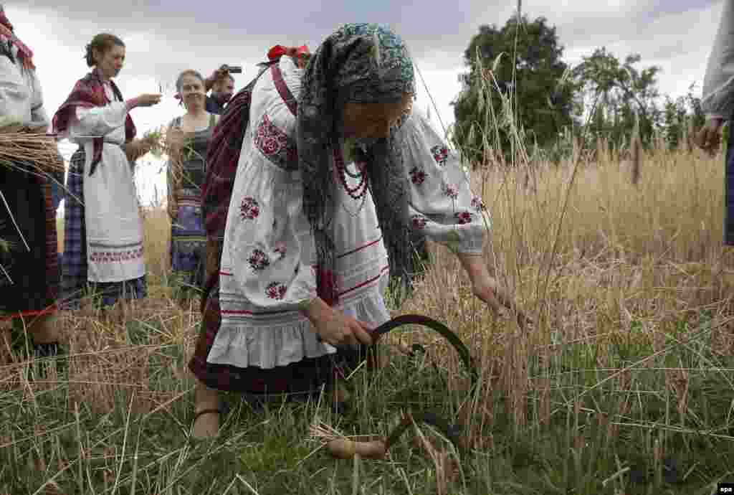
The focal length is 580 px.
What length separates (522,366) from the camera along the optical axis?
1.41m

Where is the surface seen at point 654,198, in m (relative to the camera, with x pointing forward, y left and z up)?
(3.88, -1.94, 0.33)

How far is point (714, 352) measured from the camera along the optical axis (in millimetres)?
1900

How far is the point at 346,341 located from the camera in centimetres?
138

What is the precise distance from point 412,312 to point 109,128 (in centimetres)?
194

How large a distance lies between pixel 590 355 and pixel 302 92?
1137 mm

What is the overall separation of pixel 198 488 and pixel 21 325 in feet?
4.62

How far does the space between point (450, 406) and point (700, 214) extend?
2885 mm

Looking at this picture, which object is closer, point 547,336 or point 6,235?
point 547,336

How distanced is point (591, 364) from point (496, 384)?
385mm

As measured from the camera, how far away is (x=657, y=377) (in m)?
1.60

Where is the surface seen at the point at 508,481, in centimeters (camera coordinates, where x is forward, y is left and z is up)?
(114, -28, -46)

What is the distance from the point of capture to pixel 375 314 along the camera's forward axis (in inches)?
70.1

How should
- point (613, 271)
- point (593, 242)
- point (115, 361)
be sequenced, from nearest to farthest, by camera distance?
point (115, 361) < point (613, 271) < point (593, 242)

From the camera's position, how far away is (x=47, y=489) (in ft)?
4.30

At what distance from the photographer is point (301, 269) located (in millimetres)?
1407

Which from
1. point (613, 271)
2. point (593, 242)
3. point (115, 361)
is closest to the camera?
point (115, 361)

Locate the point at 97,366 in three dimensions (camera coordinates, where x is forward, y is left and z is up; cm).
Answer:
(192, 90, -40)

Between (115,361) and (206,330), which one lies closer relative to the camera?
(206,330)

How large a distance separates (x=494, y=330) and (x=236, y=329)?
70cm

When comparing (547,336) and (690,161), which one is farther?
(690,161)

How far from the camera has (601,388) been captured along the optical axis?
1459 millimetres

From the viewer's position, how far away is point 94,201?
3072 millimetres
